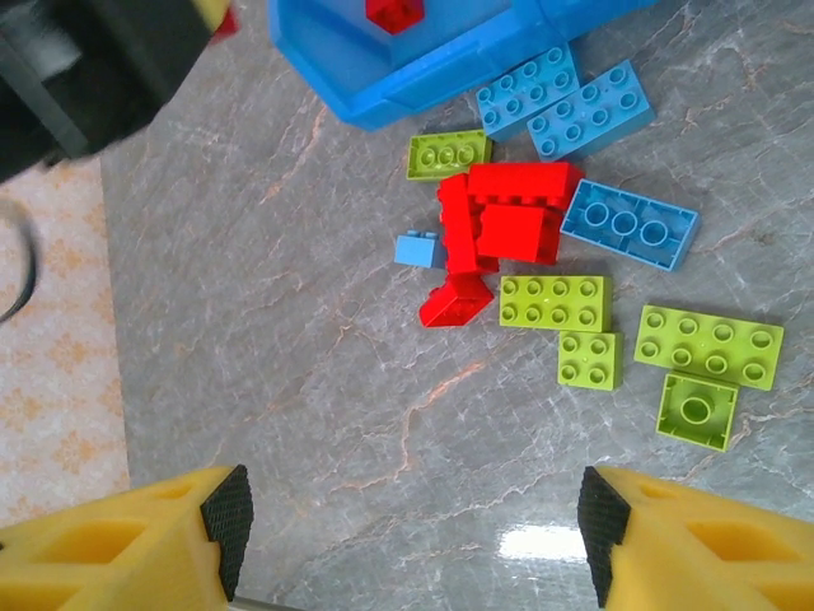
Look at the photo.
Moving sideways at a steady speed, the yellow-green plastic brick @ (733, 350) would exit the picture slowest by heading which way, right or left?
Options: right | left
left
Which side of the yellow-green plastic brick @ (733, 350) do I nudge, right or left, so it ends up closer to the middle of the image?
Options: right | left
right
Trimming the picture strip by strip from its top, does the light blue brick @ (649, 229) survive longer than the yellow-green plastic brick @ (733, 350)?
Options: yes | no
no
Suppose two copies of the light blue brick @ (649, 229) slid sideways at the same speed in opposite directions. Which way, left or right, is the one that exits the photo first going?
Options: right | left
right
